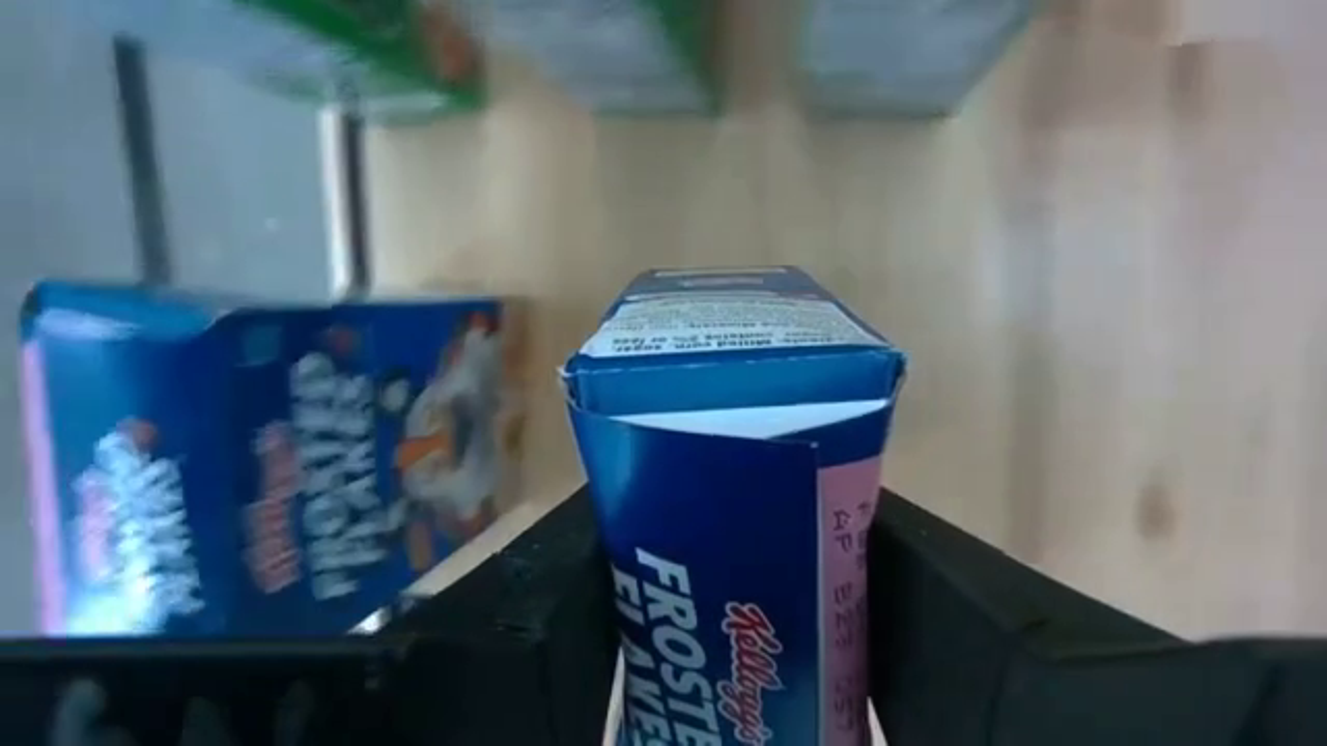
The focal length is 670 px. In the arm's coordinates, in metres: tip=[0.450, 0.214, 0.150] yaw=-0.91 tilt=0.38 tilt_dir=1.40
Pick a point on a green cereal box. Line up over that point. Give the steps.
Green cereal box: at (625, 50)
Where the gripper would land: (731, 496)
Error right in the picture ~ -0.029 m
Error up in the picture ~ 0.088 m
Picture right, in the arm's axes = (cos(yaw), sin(yaw)) = (cos(-0.91), sin(-0.91)) = (0.614, -0.790)
Picture up, in the arm's axes = (-sin(yaw), cos(yaw)) = (0.790, 0.614)
Move = error right * picture right + error up * picture up = -0.029 * (0.614, -0.790) + 0.088 * (0.790, 0.614) = (0.052, 0.077) m
Goal = tip + move = (0.450, 0.214) + (0.052, 0.077) = (0.502, 0.291) m
Distance to move = sqrt(0.052**2 + 0.077**2) = 0.093 m
Lined up before the move (within 0.02 m)? 0.093 >= 0.02, so no
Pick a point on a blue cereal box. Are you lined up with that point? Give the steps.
Blue cereal box: at (730, 380)
Where the gripper would land: (731, 496)
Error right in the picture ~ 0.007 m
Error up in the picture ~ 0.021 m
Picture right, in the arm's axes = (cos(yaw), sin(yaw)) = (cos(-0.91), sin(-0.91)) = (0.614, -0.790)
Picture up, in the arm's axes = (-sin(yaw), cos(yaw)) = (0.790, 0.614)
Move = error right * picture right + error up * picture up = 0.007 * (0.614, -0.790) + 0.021 * (0.790, 0.614) = (0.021, 0.007) m
Goal = tip + move = (0.450, 0.214) + (0.021, 0.007) = (0.471, 0.221) m
Distance to move = sqrt(0.021**2 + 0.007**2) = 0.022 m
Lined up (within 0.02 m)? 0.022 >= 0.02, so no
